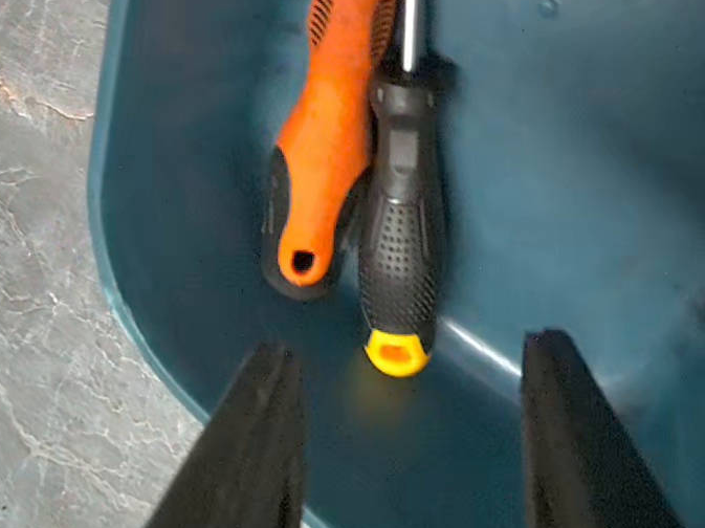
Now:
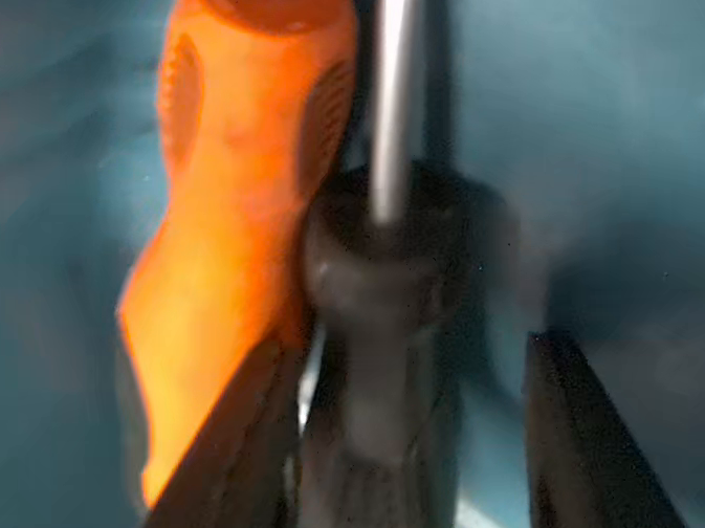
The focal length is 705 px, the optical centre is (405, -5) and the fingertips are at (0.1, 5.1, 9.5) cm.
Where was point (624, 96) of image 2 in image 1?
[498, 13]
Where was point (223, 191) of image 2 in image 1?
[338, 50]
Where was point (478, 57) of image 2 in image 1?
[447, 0]
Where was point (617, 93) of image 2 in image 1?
[495, 12]
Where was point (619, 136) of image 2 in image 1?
[498, 32]
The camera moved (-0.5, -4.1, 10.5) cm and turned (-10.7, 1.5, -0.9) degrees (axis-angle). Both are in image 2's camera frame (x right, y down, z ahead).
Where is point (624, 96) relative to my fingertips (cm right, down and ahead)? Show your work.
Same point in image 1: (498, 13)
Lens distortion: small
Corrected for the turn = (498, 13) rotated by (10.7, -1.5, 0.9) degrees = (481, -118)
Disparity in y = -118 - 96 = -214 px
Pixels from centre = -118 - (-5) = -113 px
Depth = (focal length * move down - pixels from centre * move ahead) / disparity = (705 * (-4.1) - (-113) * 10.5) / (-214) = (-2890.5 - (-1186.5)) / (-214) = -1704 / (-214) = 8.0 cm
Right of the camera = (x - centre x) * depth / focal length = (624 - 405) * 8.0 / 705 = 2.5 cm
Down from the camera = (y - centre y) * depth / focal length = (96 - (-5)) * 8.0 / 705 = 1.1 cm
From the fingertips = (right, down, depth) - fingertips = (2.5, 1.1, 8.0) - (0.1, 5.1, 9.5) = (2.4, -4.0, -1.5) cm
Is that point where the fingertips would close? no
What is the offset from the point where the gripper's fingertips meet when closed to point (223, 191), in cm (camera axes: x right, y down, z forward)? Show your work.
Same point in image 1: (338, 50)
Lens distortion: small
Corrected for the turn = (338, 50) rotated by (10.7, -1.5, 0.9) degrees = (319, -83)
Disparity in y = -83 - 191 = -274 px
Pixels from centre = -83 - (-5) = -78 px
Depth = (focal length * move down - pixels from centre * move ahead) / disparity = (705 * (-4.1) - (-78) * 10.5) / (-274) = (-2890.5 - (-819)) / (-274) = -2071.5 / (-274) = 7.6 cm
Right of the camera = (x - centre x) * depth / focal length = (223 - 405) * 7.6 / 705 = -2.0 cm
Down from the camera = (y - centre y) * depth / focal length = (191 - (-5)) * 7.6 / 705 = 2.1 cm
From the fingertips = (right, down, depth) - fingertips = (-2.0, 2.1, 7.6) - (0.1, 5.1, 9.5) = (-2.1, -3.0, -1.9) cm
Is that point where the fingertips would close? no
